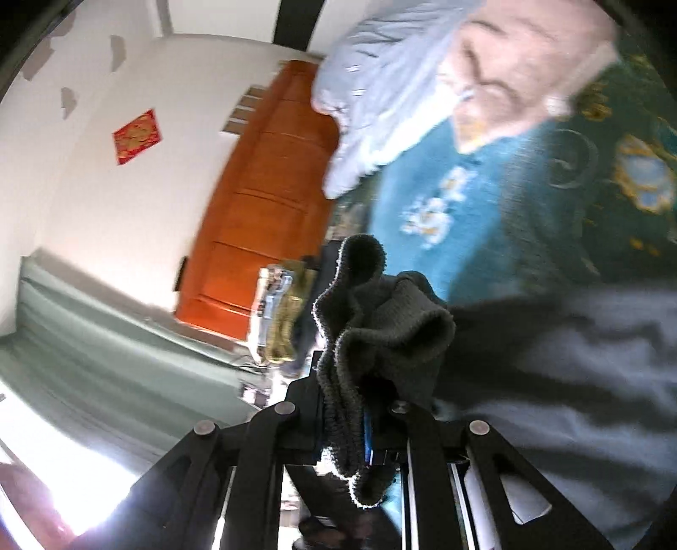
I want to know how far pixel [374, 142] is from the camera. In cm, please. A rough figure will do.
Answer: about 70 cm
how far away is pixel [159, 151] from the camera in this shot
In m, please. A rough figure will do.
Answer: about 1.13 m
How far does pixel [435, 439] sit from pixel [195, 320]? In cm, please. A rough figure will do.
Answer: about 130 cm
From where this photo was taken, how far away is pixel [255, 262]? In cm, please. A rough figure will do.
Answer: about 115 cm
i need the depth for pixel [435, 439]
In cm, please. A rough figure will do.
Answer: about 6 cm
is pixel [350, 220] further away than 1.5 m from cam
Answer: no
